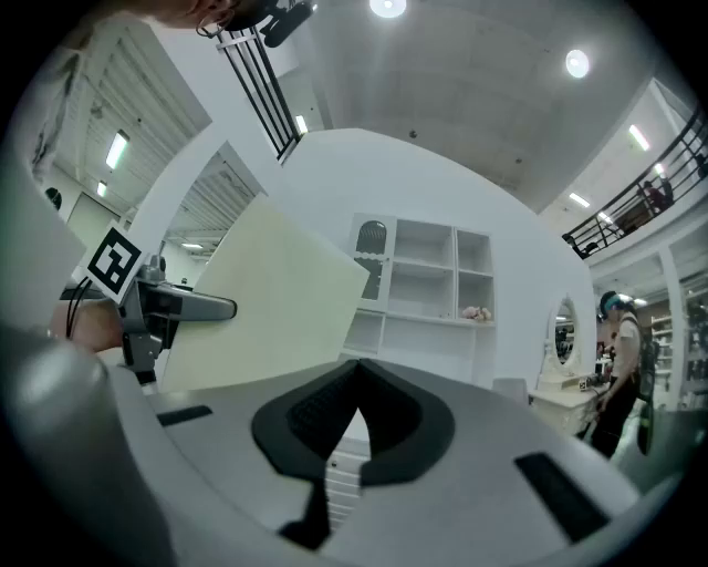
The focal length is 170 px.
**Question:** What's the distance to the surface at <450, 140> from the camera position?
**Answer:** About 292.4 cm

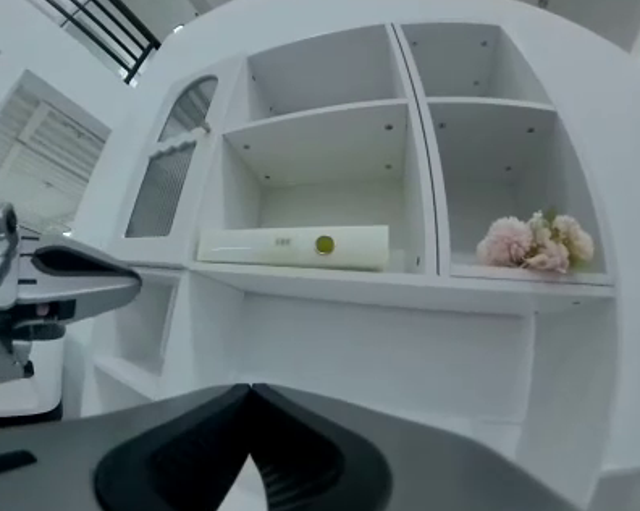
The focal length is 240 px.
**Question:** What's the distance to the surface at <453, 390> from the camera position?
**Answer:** About 47.2 cm

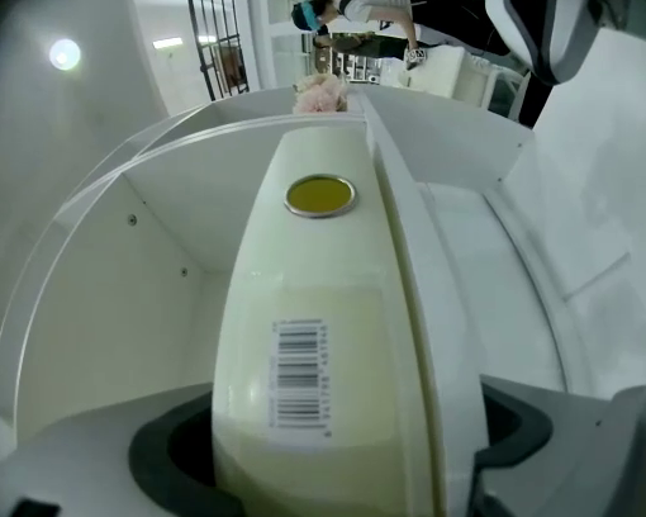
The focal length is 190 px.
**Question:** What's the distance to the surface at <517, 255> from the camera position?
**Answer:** About 34.3 cm

